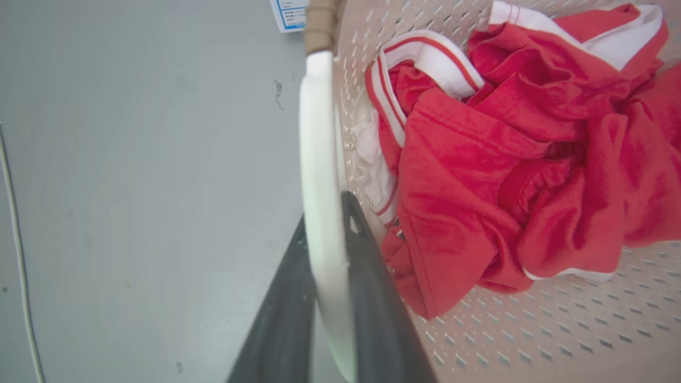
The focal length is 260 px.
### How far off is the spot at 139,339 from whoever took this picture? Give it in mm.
369 mm

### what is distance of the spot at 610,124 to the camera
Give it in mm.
168 mm

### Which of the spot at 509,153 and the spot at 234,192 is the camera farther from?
the spot at 234,192

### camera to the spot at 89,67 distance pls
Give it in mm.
385 mm

